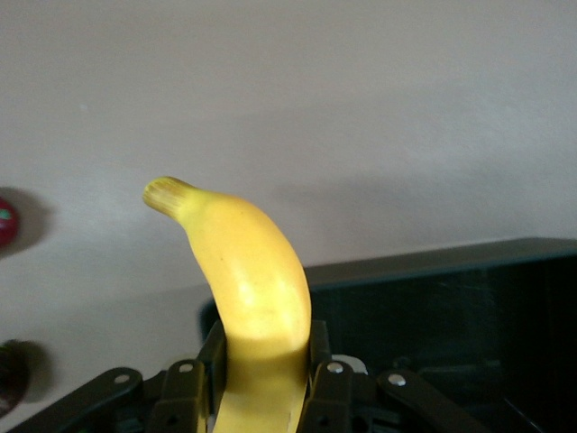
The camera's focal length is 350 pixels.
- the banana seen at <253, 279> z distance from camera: 0.14 m
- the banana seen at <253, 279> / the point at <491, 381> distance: 0.33 m
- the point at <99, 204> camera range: 0.33 m
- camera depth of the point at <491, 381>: 0.34 m
